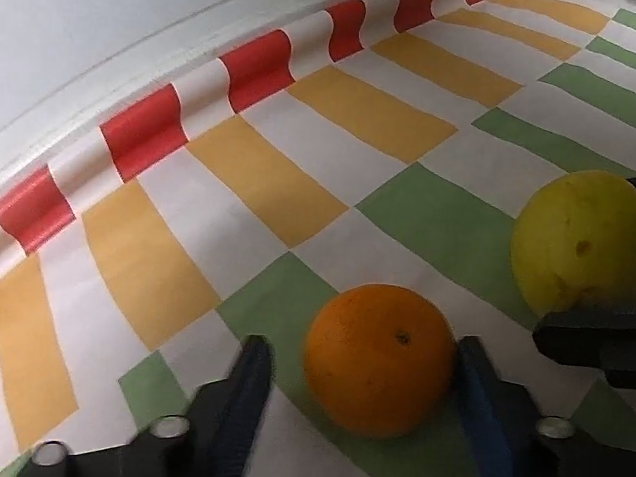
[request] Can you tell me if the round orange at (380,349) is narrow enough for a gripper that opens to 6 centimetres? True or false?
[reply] True.
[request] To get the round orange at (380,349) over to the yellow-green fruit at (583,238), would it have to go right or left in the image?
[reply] right
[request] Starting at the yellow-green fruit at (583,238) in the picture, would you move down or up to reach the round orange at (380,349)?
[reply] down
